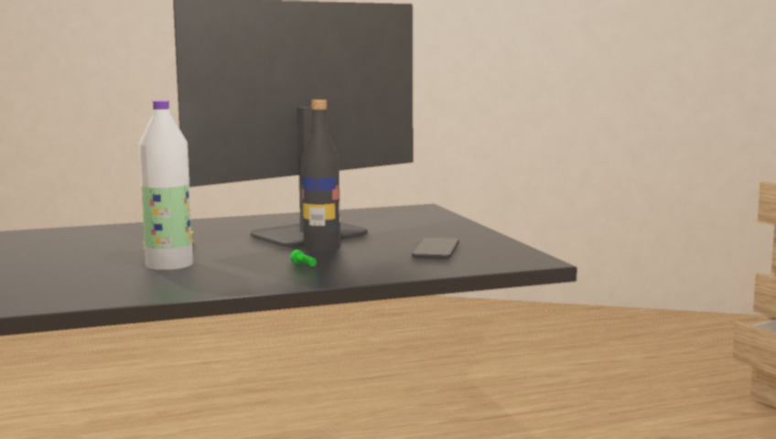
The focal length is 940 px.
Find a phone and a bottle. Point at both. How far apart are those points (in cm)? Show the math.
Phone: at (436, 248), depth: about 188.0 cm
Bottle: at (165, 192), depth: about 173.1 cm
Gap across the image: about 51.7 cm
Depth gap = 188.0 - 173.1 = 14.9 cm
Straight-line distance = sqrt(gap across the image^2 + depth gap^2) = sqrt(51.7^2 + 14.9^2) = 53.8 cm
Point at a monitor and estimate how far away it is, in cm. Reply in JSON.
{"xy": [274, 81], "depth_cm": 195.4}
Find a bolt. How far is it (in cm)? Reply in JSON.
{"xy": [302, 259], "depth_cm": 176.5}
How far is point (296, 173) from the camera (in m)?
2.018
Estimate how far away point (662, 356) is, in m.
3.488
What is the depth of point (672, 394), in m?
3.109
